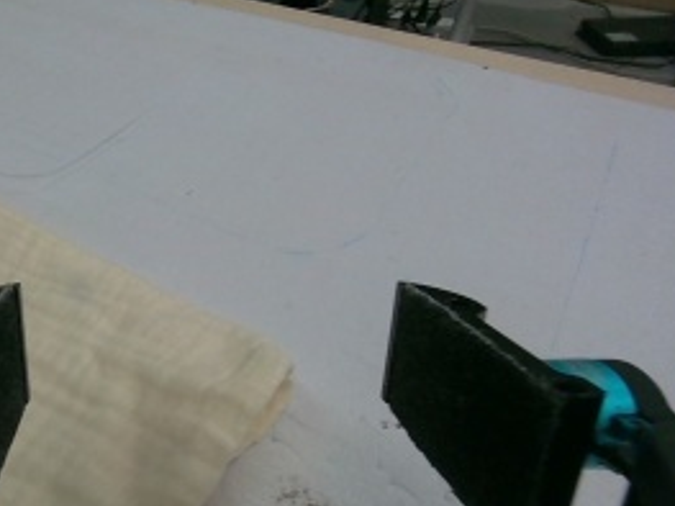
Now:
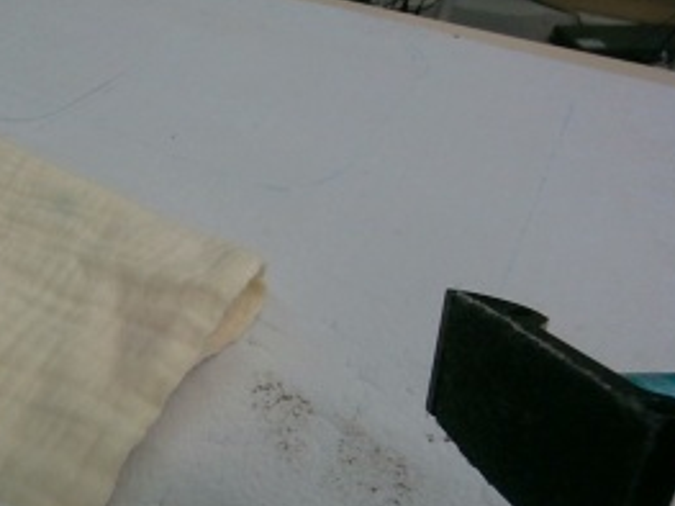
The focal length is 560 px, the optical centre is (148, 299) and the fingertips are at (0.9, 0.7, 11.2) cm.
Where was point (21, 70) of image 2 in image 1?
[33, 122]
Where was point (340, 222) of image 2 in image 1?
[367, 292]
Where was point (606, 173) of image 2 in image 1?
[658, 228]
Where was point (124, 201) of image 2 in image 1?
[142, 286]
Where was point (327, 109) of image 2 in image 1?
[350, 156]
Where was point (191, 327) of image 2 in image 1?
[212, 434]
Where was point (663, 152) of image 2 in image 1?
out of view
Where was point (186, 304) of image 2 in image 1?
[206, 407]
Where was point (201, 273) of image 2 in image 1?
[225, 377]
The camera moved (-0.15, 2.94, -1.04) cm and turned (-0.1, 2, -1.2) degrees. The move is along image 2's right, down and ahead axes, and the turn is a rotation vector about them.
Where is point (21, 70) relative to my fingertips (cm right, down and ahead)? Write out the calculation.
Same point in image 1: (33, 122)
Lens distortion: small
Corrected for the turn = (33, 122) rotated by (0.1, -2, 1.2) degrees = (16, 117)
Disparity in y = 117 - 70 = 47 px
Pixels from centre = 117 - 299 = -182 px
Depth = (focal length * move down - pixels from centre * move ahead) / disparity = (560 * 2.94 - (-182) * (-1.04)) / 47 = (1646.4 - 189.28) / 47 = 1457.12 / 47 = 31.0 cm
Right of the camera = (x - centre x) * depth / focal length = (21 - 148) * 31.0 / 560 = -7.0 cm
Down from the camera = (y - centre y) * depth / focal length = (70 - 299) * 31.0 / 560 = -12.7 cm
Offset = (right, down, depth) - fingertips = (-7.0, -12.7, 31.0) - (0.9, 0.7, 11.2) = (-7.9, -13.4, 19.8) cm
Would the fingertips close on that exact spot? no
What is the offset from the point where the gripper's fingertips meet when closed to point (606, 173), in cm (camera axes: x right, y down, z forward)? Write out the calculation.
Same point in image 1: (658, 228)
Lens distortion: small
Corrected for the turn = (658, 228) rotated by (0.1, -2, 1.2) degrees = (625, 239)
Disparity in y = 239 - 173 = 66 px
Pixels from centre = 239 - 299 = -60 px
Depth = (focal length * move down - pixels from centre * move ahead) / disparity = (560 * 2.94 - (-60) * (-1.04)) / 66 = (1646.4 - 62.4) / 66 = 1584 / 66 = 24.0 cm
Right of the camera ~ 19.9 cm
Down from the camera ~ -5.5 cm
Offset = (right, down, depth) - fingertips = (19.9, -5.5, 24.0) - (0.9, 0.7, 11.2) = (19.0, -6.2, 12.8) cm
Would the fingertips close on that exact spot? no
